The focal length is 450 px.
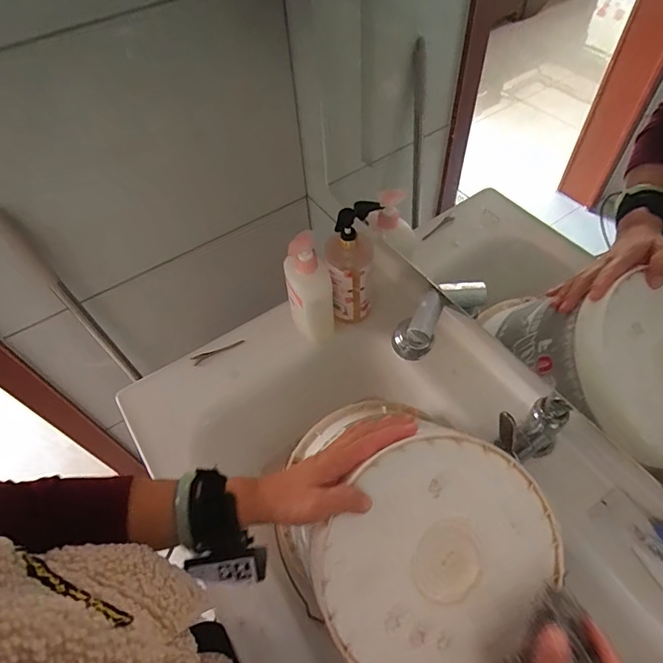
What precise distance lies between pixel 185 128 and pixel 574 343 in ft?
2.870

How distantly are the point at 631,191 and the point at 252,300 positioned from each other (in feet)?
2.538

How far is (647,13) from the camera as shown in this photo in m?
1.442

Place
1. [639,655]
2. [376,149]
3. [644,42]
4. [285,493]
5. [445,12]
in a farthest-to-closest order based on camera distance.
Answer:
[644,42], [376,149], [445,12], [639,655], [285,493]

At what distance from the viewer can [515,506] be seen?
415 millimetres

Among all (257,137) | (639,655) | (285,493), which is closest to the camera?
(285,493)

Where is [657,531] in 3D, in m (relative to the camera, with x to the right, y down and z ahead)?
(0.382, 0.234, 0.526)

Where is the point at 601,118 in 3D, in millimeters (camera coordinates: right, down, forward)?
(1021, -807, 1702)

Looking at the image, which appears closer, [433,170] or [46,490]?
[46,490]

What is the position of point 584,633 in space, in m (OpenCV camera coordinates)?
(0.187, 0.224, 0.333)

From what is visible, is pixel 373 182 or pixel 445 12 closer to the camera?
pixel 445 12

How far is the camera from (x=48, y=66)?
0.581 metres

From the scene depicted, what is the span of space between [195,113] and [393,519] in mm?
872

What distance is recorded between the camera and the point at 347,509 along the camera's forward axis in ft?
1.253

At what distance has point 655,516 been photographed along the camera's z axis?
535mm

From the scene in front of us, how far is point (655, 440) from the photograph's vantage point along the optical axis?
47.3cm

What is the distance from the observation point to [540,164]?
80.97 inches

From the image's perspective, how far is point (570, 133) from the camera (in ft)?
6.595

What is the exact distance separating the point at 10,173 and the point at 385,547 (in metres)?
0.838

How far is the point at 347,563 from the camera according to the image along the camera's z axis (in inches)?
15.35

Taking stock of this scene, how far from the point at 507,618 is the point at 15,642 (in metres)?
0.376

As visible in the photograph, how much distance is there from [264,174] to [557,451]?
976 millimetres
